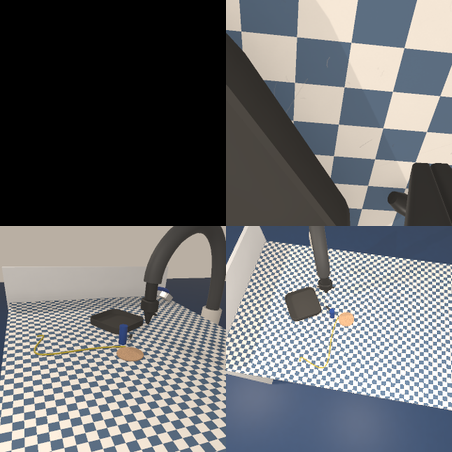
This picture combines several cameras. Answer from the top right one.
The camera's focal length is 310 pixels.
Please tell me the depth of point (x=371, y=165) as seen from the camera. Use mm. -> 172 mm.
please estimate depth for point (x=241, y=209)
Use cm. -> 19.1 cm.
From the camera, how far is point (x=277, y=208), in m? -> 0.190 m.
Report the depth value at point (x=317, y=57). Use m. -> 0.130 m.
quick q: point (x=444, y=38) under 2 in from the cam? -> No.
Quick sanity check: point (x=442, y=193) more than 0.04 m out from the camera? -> Yes.
